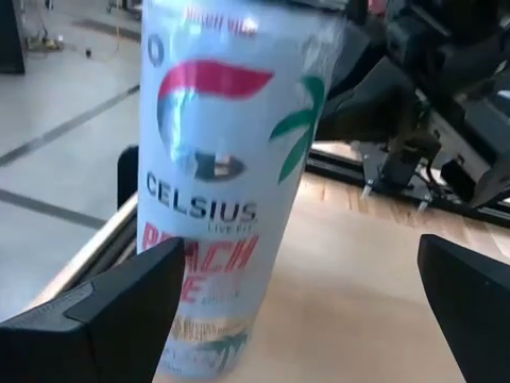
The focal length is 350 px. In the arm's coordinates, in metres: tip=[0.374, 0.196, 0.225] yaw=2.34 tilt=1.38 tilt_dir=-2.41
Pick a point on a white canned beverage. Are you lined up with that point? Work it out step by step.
White canned beverage: pixel (239, 56)
Spot straight below the gripper: below the picture
Gap right in the picture ≈ -0.027 m
Gap up in the picture ≈ -0.008 m (measured in the arm's xy plane; from this camera angle, the point appears above the landing spot)
Picture right, in the arm's axes = (cos(yaw), sin(yaw)) = (cos(2.34), sin(2.34)) = (-0.696, 0.718)
Picture up, in the arm's axes = (-sin(yaw), cos(yaw)) = (-0.718, -0.696)
Move = gap right · picture right + gap up · picture up = -0.027 · (-0.696, 0.718) + (-0.008) · (-0.718, -0.696) = (0.025, -0.014) m
Goal = tip + move = (0.374, 0.196) + (0.025, -0.014) = (0.399, 0.182) m
Distance to move = √(0.025² + (-0.014)²) = 0.029 m
Lined up (within 0.02 m)? 0.029 ≥ 0.02, so no
